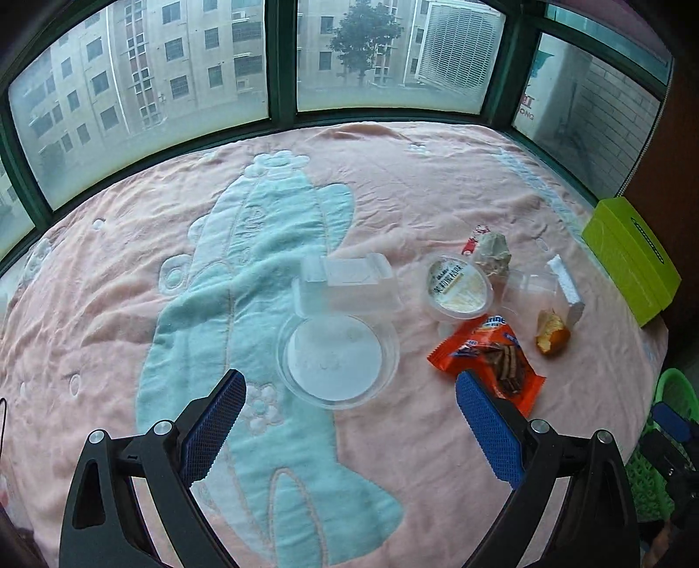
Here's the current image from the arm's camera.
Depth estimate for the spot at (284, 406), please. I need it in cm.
18.3cm.

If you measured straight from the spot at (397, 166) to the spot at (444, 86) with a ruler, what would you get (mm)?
406mm.

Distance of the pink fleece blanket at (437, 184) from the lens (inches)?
14.1in.

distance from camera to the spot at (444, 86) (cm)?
50.5cm.

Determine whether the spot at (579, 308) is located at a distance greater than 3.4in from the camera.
Yes.

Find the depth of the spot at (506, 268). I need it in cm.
22.0cm.

